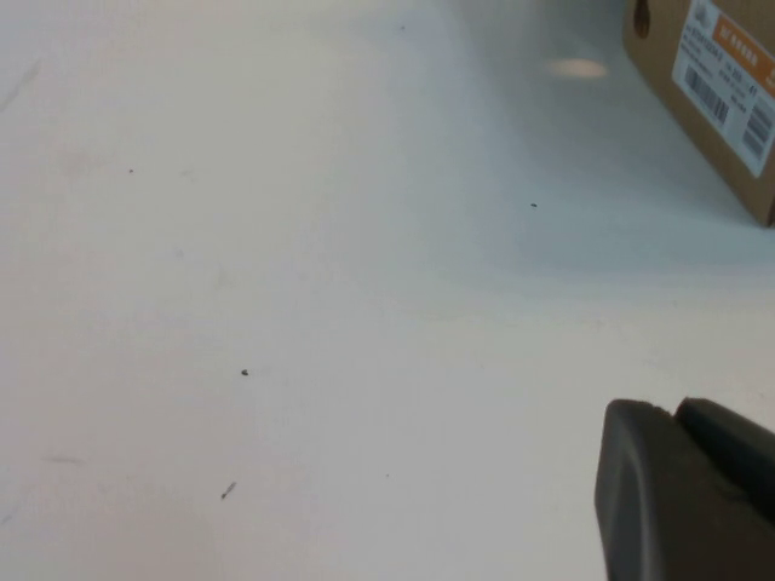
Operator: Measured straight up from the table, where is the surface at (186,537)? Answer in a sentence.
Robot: Its height is 0.0 centimetres.
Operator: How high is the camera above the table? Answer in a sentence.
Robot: It's 20.9 centimetres up.
